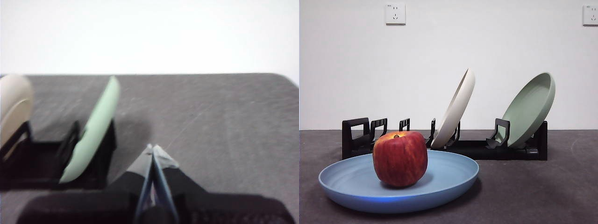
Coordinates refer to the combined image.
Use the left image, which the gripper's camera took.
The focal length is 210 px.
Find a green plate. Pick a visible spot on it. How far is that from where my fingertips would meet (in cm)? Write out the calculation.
Where the fingertips would meet: at (153, 151), depth ≈ 13.4 cm
Green plate: at (91, 135), depth ≈ 28.4 cm
Ahead = object depth - fingertip depth = 28.4 - 13.4 = 15.0 cm
Right of the fingertips ≈ -8.3 cm
Down from the fingertips ≈ 0.7 cm
Total distance = √(ahead² + right² + down²) = √(15.0² + (-8.3)² + 0.7²) = 17.2 cm
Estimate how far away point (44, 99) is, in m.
0.659
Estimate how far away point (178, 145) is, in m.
0.469
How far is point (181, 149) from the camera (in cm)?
45.7
